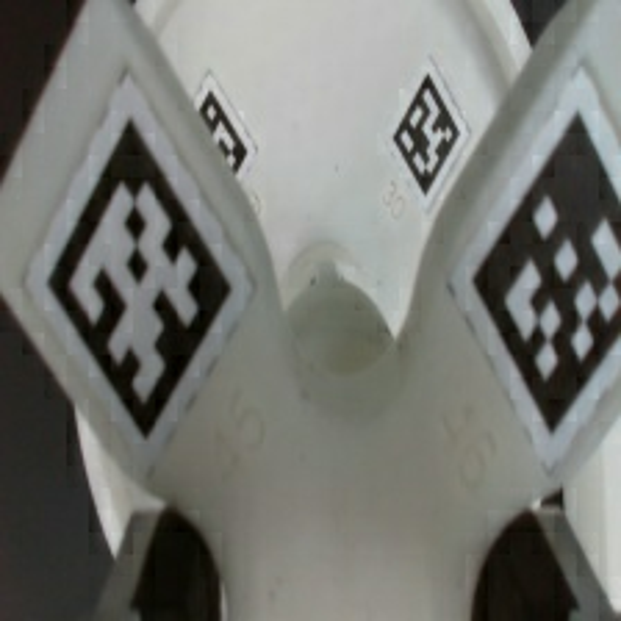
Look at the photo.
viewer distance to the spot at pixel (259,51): 7 in
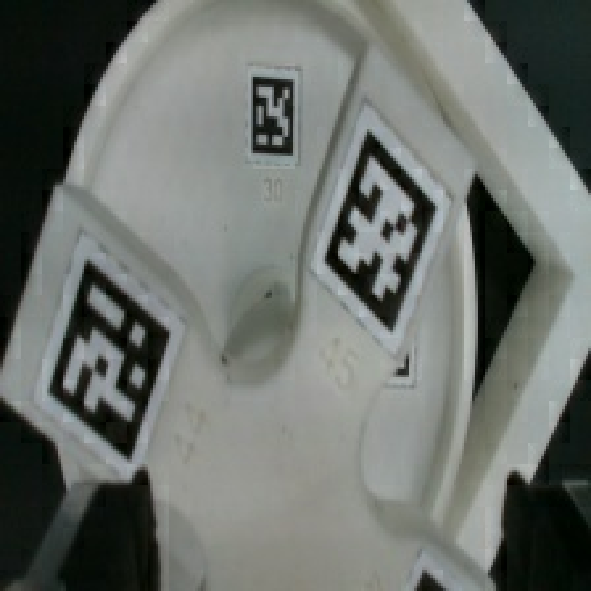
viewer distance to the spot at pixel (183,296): 4 in
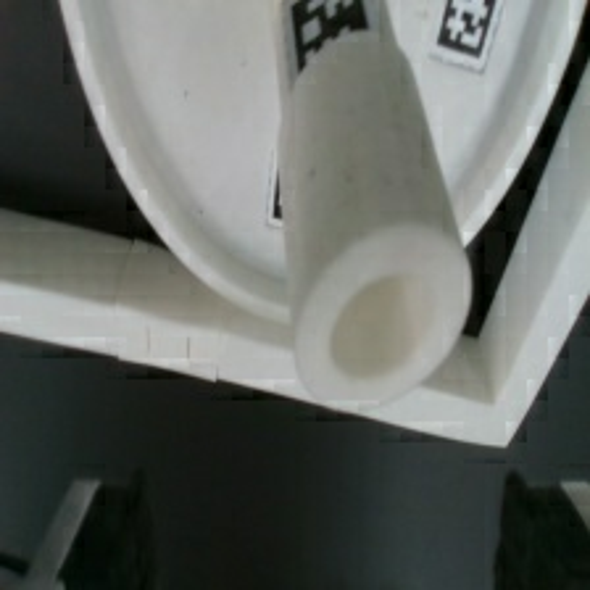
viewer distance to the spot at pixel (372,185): 3 in
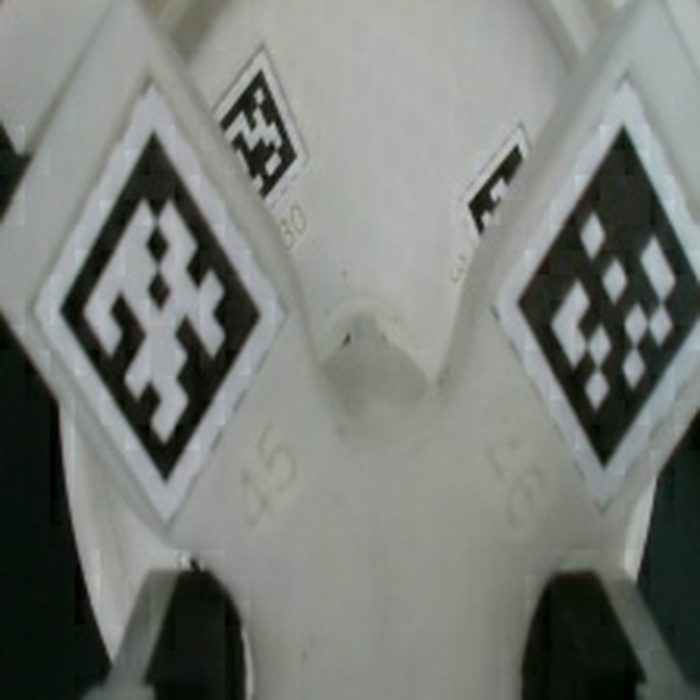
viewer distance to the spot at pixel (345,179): 7 in
